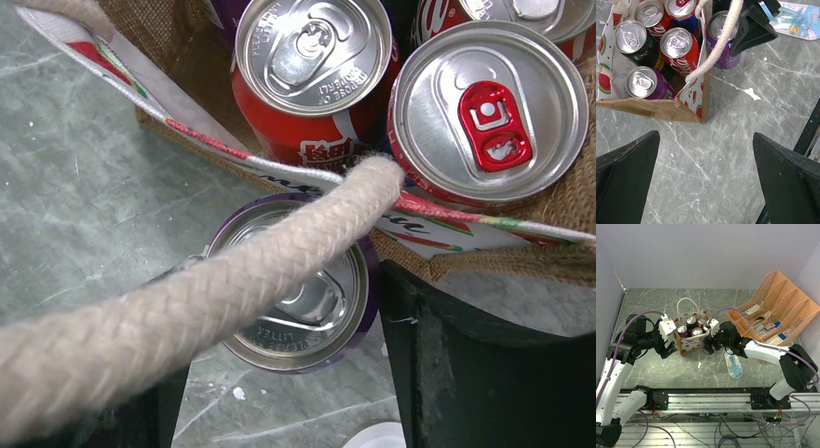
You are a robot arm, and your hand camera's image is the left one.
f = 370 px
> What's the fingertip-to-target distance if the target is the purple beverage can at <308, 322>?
approx. 38 millimeters
